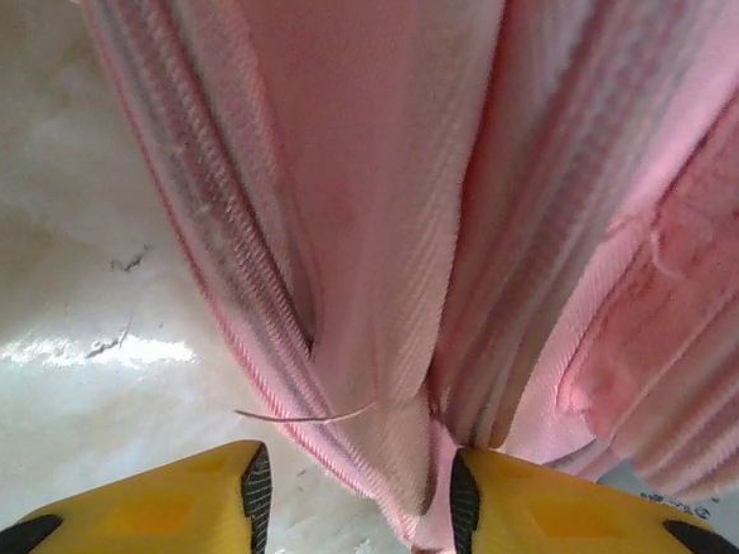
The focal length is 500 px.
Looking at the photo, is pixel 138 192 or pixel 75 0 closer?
pixel 75 0

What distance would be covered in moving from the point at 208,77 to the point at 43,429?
3.43 inches

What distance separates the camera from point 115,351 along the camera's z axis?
0.114m

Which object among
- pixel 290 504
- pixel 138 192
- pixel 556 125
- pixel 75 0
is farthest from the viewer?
pixel 290 504

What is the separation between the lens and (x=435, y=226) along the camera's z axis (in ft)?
0.233

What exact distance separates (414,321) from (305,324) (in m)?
0.029

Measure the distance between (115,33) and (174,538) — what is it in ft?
0.243

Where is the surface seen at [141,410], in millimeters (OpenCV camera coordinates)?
(-59, 34, 125)

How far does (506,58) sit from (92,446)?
0.124 meters

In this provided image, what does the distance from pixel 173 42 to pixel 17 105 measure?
1.24 inches

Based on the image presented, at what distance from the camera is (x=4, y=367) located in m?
0.098

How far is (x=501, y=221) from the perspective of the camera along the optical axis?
0.071 m

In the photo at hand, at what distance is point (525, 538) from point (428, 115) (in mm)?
54

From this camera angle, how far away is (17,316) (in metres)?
0.096

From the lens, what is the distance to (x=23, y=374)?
101mm

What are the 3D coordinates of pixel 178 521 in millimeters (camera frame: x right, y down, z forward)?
(-27, 35, 69)

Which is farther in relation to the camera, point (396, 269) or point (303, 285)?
point (303, 285)

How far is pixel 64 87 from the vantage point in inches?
3.43

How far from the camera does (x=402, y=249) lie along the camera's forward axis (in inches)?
2.90

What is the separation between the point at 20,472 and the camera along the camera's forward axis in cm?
10.9

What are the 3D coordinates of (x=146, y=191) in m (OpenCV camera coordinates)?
(-0.047, -0.018, 0.104)

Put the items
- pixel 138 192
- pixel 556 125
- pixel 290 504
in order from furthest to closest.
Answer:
pixel 290 504, pixel 138 192, pixel 556 125

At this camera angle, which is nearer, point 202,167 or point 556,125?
point 556,125
